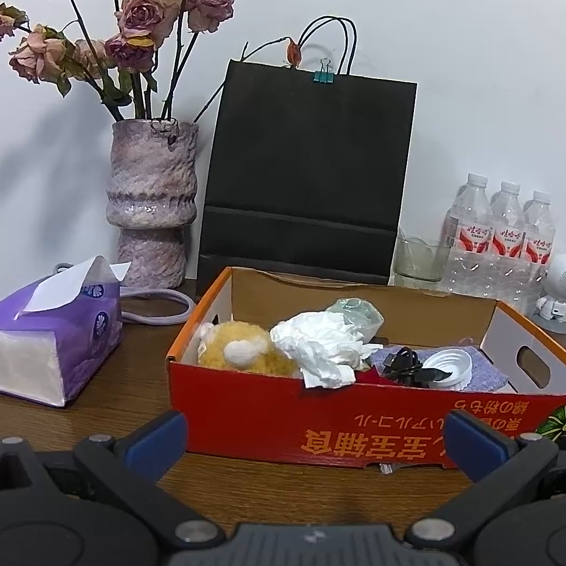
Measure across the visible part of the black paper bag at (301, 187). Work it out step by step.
Physical size ≈ 24.4 cm
Opposite edges: (208, 175), (401, 200)
Size in pixels = sqrt((401 - 208)^2 + (200 - 175)^2) = 195 px
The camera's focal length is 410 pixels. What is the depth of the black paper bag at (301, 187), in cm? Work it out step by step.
Distance from the camera = focal length * physical size / size in pixels = 410 * 24.4 / 195 = 51.3 cm
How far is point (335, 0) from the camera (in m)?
0.49
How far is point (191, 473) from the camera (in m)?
0.23
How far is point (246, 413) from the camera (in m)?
0.24
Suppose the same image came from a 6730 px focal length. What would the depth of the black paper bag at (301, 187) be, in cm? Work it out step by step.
Distance from the camera = focal length * physical size / size in pixels = 6730 * 24.4 / 195 = 842.1 cm
